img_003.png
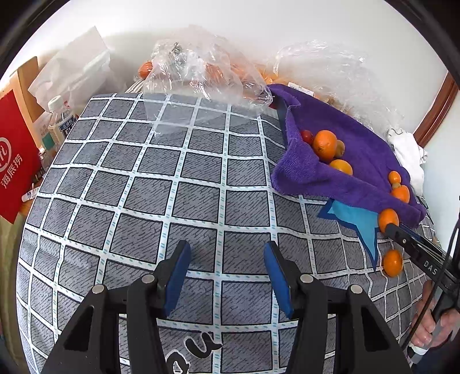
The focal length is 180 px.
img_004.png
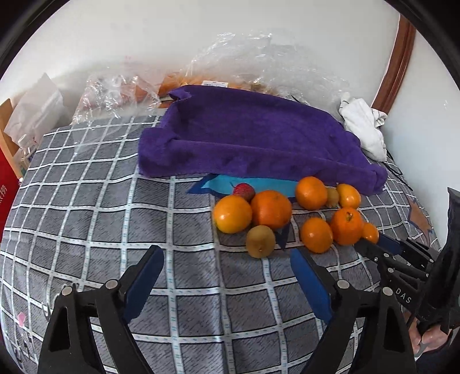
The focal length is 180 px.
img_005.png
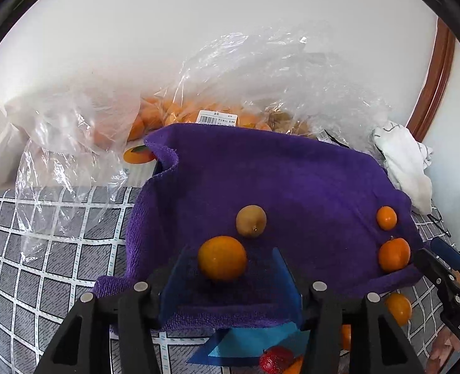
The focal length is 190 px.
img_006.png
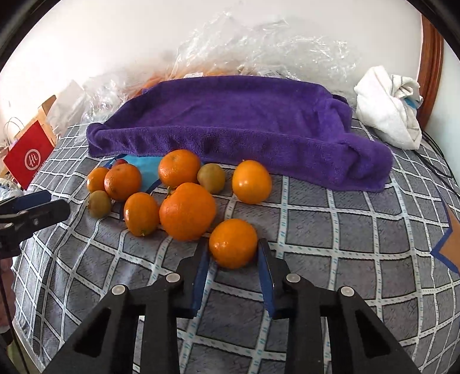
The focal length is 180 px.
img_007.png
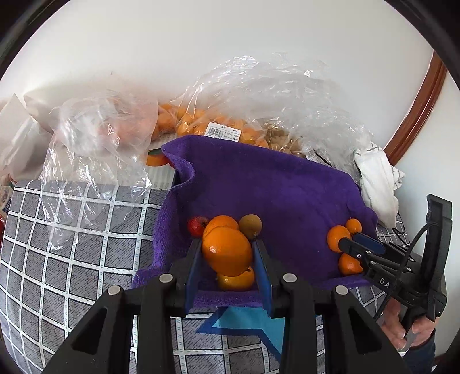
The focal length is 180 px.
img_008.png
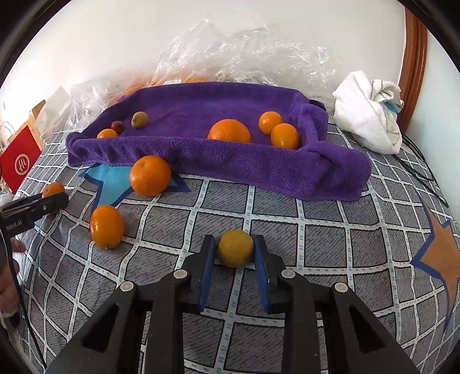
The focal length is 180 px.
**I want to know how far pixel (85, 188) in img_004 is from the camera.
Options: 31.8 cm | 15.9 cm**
15.9 cm

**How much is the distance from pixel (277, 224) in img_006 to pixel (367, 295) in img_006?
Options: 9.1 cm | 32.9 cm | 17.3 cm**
9.1 cm

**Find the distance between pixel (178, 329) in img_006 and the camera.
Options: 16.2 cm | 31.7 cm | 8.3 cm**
8.3 cm

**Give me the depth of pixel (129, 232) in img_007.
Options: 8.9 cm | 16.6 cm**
16.6 cm

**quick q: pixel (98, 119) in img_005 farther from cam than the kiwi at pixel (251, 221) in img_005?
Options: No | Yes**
Yes

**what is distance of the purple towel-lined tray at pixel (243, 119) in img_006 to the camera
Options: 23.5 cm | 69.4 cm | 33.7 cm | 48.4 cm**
23.5 cm

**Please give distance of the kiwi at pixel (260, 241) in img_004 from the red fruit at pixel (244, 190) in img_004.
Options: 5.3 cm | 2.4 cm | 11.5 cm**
5.3 cm

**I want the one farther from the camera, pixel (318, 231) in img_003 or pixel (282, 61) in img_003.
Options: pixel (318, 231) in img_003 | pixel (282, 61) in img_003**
pixel (282, 61) in img_003

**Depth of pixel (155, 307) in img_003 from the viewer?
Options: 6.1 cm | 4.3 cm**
6.1 cm

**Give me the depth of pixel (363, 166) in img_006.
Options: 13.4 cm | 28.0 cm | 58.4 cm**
13.4 cm

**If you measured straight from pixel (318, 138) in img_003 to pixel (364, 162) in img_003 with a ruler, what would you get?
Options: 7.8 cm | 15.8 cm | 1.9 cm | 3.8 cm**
15.8 cm

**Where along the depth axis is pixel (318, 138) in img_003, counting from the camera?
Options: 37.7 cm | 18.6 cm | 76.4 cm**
18.6 cm

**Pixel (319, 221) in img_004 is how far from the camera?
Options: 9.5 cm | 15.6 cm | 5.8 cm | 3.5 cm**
15.6 cm

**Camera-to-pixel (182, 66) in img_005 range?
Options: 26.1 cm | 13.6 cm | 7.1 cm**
26.1 cm

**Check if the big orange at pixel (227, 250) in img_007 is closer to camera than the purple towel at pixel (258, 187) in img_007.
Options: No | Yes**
Yes

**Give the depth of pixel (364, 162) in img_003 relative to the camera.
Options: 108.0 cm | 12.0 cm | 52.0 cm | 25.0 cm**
25.0 cm

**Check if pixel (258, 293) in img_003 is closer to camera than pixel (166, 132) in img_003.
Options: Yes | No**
Yes

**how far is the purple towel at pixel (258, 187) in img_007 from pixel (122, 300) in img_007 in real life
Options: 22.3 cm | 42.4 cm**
22.3 cm

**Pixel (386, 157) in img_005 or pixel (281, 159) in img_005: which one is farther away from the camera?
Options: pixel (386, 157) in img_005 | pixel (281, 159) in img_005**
pixel (386, 157) in img_005

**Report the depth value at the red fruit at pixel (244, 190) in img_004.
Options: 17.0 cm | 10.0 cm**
17.0 cm

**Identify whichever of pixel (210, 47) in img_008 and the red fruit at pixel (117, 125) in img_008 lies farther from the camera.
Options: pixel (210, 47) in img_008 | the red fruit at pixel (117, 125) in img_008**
pixel (210, 47) in img_008

